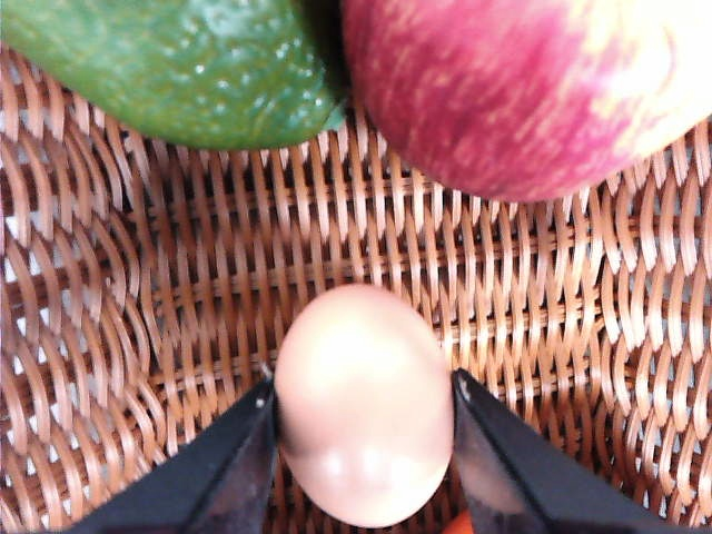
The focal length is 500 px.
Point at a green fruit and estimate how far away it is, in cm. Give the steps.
Position in the image: (196, 72)
Endpoints: (51, 74), (343, 74)
Span in pixels = 343 - 51 = 292 px
Real span: about 5.2 cm
Distance from the camera = focal length * real span / span in pixels = 500 * 5.2 / 292 = 8.9 cm
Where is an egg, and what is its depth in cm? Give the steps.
Position in the image: (362, 373)
Endpoints: (278, 413), (452, 398)
Span in pixels = sqrt((452 - 278)^2 + (413 - 398)^2) = 175 px
Real span: about 4.0 cm
Distance from the camera = focal length * real span / span in pixels = 500 * 4.0 / 175 = 11.4 cm
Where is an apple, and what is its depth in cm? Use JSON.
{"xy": [523, 100], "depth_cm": 7.0}
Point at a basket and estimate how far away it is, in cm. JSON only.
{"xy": [161, 264], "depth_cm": 13.7}
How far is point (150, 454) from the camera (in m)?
0.14
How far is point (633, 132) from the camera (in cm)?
7.5
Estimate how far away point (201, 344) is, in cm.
14.3
